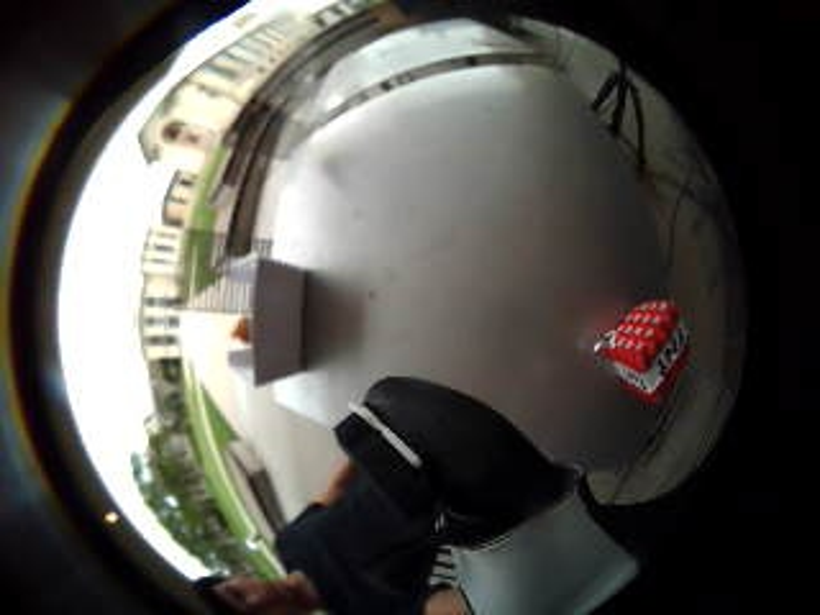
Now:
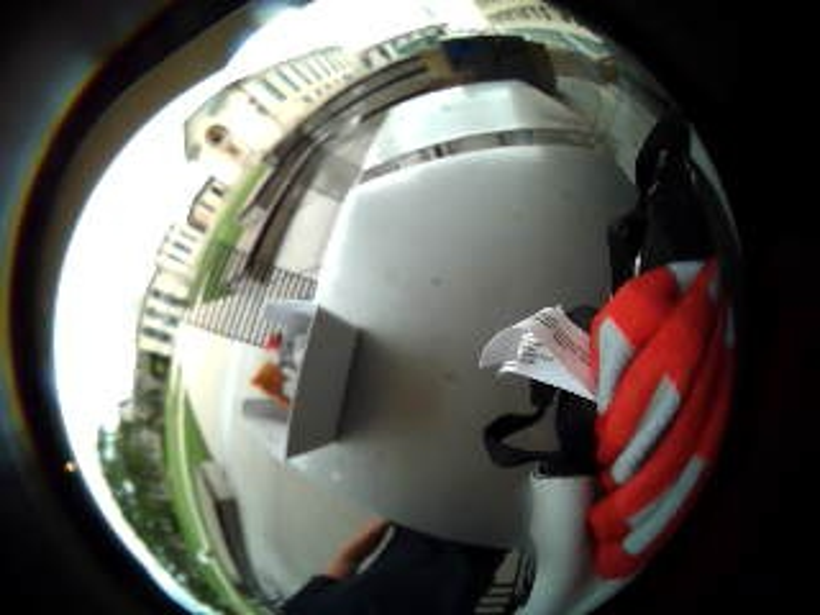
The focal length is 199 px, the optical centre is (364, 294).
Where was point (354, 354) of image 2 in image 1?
[304, 294]
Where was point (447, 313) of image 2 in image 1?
[367, 240]
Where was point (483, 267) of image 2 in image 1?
[396, 191]
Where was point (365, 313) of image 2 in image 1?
[309, 256]
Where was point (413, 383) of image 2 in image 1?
[347, 307]
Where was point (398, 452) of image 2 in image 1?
[345, 372]
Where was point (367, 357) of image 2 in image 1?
[315, 295]
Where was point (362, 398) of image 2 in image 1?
[314, 330]
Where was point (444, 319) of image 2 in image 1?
[365, 245]
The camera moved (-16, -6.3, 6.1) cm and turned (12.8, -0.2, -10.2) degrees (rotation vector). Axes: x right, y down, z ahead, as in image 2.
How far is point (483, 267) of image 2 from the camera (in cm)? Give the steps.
Same point in image 1: (396, 191)
Lens distortion: too large to triangulate
Depth ≈ 40.5 cm
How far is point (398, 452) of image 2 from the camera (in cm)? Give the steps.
Same point in image 1: (345, 372)
Lens distortion: too large to triangulate
Depth ≈ 34.8 cm
